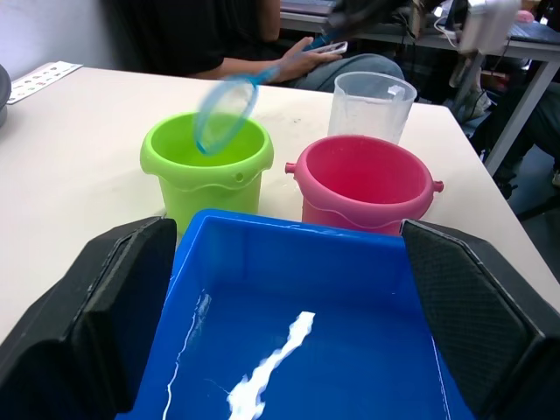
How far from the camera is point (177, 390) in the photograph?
0.213 metres

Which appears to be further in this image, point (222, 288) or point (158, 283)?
point (222, 288)

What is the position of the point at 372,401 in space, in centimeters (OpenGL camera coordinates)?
(6.0, -12.0, -21.5)

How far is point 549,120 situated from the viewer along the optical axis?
1.017m

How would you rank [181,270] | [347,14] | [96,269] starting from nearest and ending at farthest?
[96,269] → [181,270] → [347,14]

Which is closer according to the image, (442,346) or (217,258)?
(442,346)

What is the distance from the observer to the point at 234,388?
8.53 inches

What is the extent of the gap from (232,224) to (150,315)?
16.0cm

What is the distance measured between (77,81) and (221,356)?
631 millimetres

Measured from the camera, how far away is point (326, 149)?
1.017 feet

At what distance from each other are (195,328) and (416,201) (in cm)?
18.1

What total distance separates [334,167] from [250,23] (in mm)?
784

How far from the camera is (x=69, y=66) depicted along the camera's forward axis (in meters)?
0.677

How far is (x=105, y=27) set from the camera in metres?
0.852

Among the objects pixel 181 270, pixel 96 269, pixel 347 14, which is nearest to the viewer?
pixel 96 269

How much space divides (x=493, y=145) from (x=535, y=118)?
0.586 feet

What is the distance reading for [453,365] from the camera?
0.245 feet

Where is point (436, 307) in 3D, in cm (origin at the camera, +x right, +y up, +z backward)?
(3.8, -2.3, -8.1)

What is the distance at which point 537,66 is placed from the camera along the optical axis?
0.984m

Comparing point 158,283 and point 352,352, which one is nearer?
point 158,283

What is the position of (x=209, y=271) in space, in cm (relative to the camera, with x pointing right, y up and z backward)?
(-5.2, -4.6, -26.1)

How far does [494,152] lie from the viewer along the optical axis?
115.0 cm

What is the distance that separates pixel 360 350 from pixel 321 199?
0.109 meters
